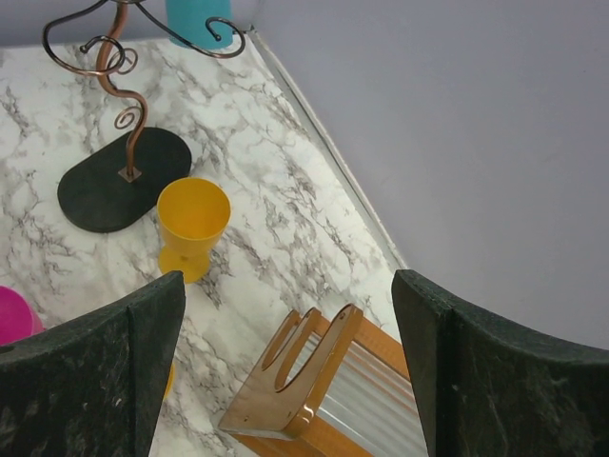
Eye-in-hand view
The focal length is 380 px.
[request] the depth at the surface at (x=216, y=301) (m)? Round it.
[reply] 0.56 meters
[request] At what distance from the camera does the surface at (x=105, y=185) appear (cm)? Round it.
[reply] 56 centimeters
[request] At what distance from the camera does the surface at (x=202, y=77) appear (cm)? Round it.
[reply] 75 centimeters
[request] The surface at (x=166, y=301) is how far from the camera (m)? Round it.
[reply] 0.13 meters
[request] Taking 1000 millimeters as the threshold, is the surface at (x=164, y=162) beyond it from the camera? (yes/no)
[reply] No
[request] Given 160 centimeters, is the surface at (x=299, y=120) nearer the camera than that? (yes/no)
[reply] Yes
